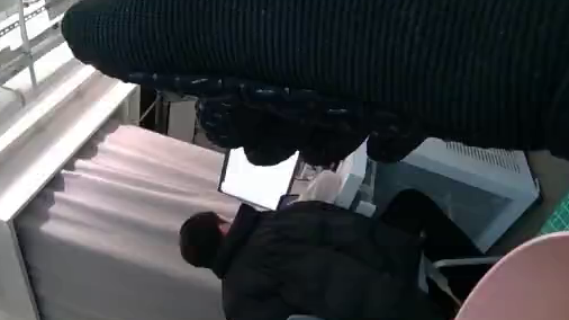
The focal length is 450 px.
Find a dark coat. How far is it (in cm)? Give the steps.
Position in the image: (317, 259)
Edge pixels: (223, 280), (419, 263)
Apparent size = sqrt((419 - 223)^2 + (280 - 263)^2) = 197 px
Real size ≈ 55.9 cm
Depth = focal length * real size / apparent size = 450 * 55.9 / 197 = 127.7 cm
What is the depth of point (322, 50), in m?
0.072
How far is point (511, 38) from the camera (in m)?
0.062
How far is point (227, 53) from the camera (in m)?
0.078
